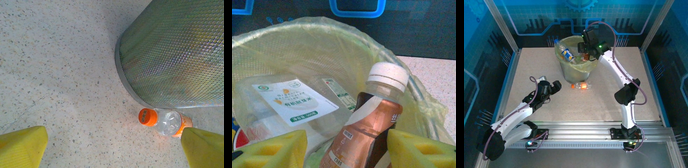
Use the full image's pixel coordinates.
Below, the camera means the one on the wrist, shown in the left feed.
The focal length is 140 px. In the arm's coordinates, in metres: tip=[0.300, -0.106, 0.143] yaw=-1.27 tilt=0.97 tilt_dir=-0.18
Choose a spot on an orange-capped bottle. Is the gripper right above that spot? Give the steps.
Orange-capped bottle: pixel (164, 122)
Where the gripper would land: (63, 132)
Offset right in the image ≈ 0.169 m
Offset up in the image ≈ 0.019 m
Image right, in the arm's axes = (cos(yaw), sin(yaw)) = (cos(-1.27), sin(-1.27)) = (0.296, -0.955)
Image up, in the arm's axes = (-sin(yaw), cos(yaw)) = (0.955, 0.296)
Move = offset right × image right + offset up × image up = 0.169 × (0.296, -0.955) + 0.019 × (0.955, 0.296) = (0.068, -0.156) m
Target = tip + move = (0.300, -0.106) + (0.068, -0.156) = (0.368, -0.262) m
Distance to move = √(0.068² + (-0.156)²) = 0.170 m
Lined up (within 0.02 m)? 0.170 ≥ 0.02, so no
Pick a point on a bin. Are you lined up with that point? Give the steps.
Bin: pixel (175, 63)
Where the gripper would land: (63, 132)
Offset right in the image ≈ 0.109 m
Offset up in the image ≈ 0.093 m
Image right, in the arm's axes = (cos(yaw), sin(yaw)) = (cos(-1.27), sin(-1.27)) = (0.296, -0.955)
Image up, in the arm's axes = (-sin(yaw), cos(yaw)) = (0.955, 0.296)
Move = offset right × image right + offset up × image up = 0.109 × (0.296, -0.955) + 0.093 × (0.955, 0.296) = (0.121, -0.077) m
Target = tip + move = (0.300, -0.106) + (0.121, -0.077) = (0.421, -0.183) m
Distance to move = √(0.121² + (-0.077)²) = 0.143 m
Lined up (within 0.02 m)? 0.143 ≥ 0.02, so no
